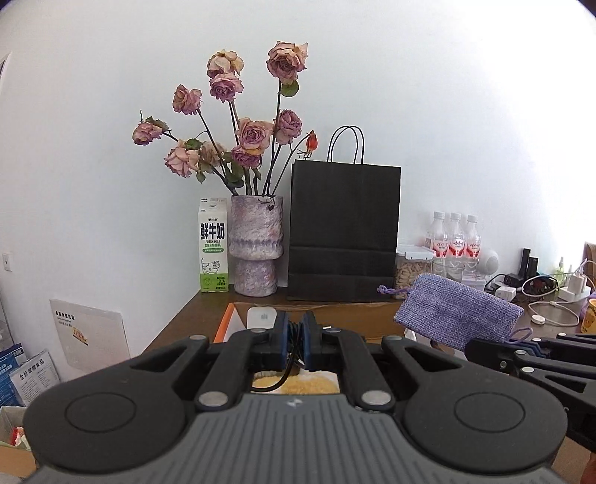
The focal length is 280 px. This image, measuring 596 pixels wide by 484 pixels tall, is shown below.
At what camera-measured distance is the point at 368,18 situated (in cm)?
62.1

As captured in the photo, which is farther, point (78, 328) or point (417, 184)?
point (78, 328)

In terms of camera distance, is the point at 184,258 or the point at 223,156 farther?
the point at 184,258

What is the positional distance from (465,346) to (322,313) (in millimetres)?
302

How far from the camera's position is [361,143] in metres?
0.702

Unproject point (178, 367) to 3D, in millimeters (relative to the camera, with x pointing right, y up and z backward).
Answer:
(-34, -34, -71)

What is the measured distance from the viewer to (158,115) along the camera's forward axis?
69.0 centimetres

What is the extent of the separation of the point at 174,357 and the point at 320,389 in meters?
0.219

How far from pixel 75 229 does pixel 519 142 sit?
159.0 centimetres

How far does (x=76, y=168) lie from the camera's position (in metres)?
0.718

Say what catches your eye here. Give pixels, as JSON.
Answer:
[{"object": "thin black cable", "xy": [287, 372]}]

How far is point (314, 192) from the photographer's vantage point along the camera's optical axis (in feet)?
2.075

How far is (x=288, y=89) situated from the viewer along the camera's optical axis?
17.85 inches

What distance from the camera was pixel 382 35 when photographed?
2.078ft

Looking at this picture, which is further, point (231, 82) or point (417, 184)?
point (417, 184)

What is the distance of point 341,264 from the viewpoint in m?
0.650

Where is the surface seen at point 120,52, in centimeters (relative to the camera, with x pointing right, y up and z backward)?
(-60.6, 67.9, -63.5)

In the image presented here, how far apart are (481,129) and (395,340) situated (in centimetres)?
90.9
